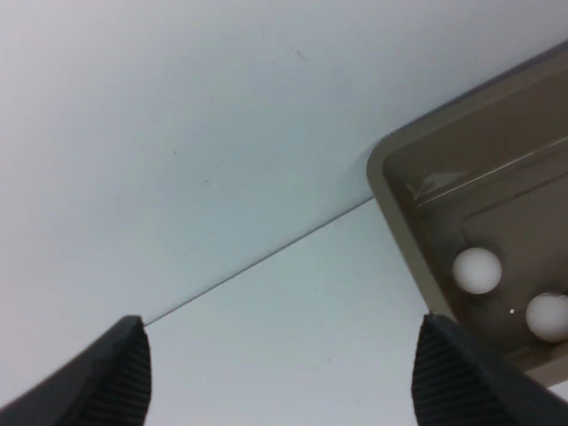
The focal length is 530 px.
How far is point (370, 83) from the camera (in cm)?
41.3
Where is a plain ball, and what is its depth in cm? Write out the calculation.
Position in the image: (476, 268)
Edges: (469, 292), (484, 248)
Apparent size = √((484 − 469)² + (292 − 248)²) = 46 px
True size ≈ 4.1 cm
Distance from the camera = focal length × true size / apparent size = 530 × 4.1 / 46 = 47.2 cm
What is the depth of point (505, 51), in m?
0.453
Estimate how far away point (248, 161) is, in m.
0.429
